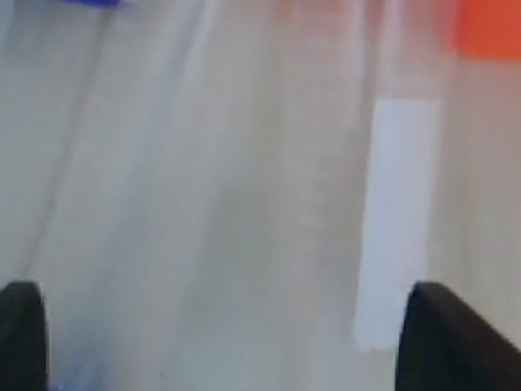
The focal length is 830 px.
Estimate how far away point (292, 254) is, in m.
0.174
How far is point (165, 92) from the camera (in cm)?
17.0
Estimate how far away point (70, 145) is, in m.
0.172
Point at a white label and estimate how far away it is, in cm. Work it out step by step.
Pixel: (401, 169)
Edges: (385, 349), (409, 98)
Apparent span = √((409 − 385)² + (349 − 98)²) = 252 px
Actual span ≈ 5.3 cm
Distance from the camera = focal length × actual span / apparent span = 830 × 5.3 / 252 = 17.5 cm
